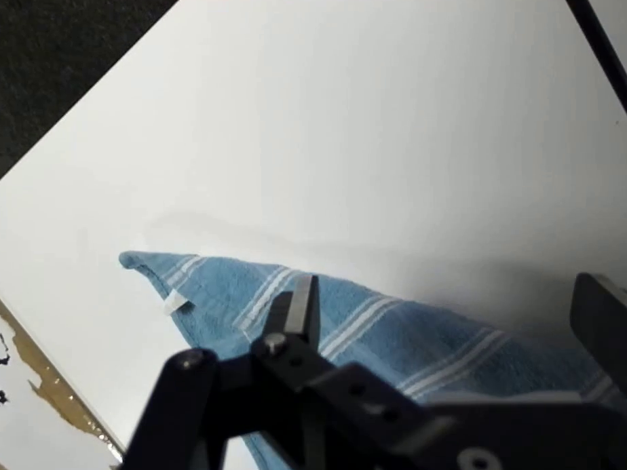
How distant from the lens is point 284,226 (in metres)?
0.316

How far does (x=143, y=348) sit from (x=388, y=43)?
11.95 inches

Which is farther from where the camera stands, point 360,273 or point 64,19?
point 64,19

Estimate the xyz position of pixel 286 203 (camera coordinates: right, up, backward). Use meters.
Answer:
(-0.017, 0.021, -0.310)

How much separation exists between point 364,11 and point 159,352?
300 mm

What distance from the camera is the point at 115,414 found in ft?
1.418

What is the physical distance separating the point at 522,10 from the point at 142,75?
236mm

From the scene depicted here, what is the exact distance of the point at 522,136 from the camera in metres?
0.249

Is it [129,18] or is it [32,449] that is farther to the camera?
[129,18]

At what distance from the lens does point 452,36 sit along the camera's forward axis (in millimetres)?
247

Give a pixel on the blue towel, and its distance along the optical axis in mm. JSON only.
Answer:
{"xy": [414, 336], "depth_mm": 280}

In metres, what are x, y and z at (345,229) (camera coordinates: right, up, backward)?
(0.021, 0.004, -0.302)

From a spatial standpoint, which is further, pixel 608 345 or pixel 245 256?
pixel 245 256

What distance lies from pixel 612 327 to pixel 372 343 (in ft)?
0.604

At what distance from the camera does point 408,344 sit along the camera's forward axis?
0.282 m

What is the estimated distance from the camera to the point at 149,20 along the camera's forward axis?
3.561ft

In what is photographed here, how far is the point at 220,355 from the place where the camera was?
367 millimetres

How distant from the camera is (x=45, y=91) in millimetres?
1233

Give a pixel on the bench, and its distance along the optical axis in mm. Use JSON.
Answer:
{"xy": [332, 126], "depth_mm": 284}
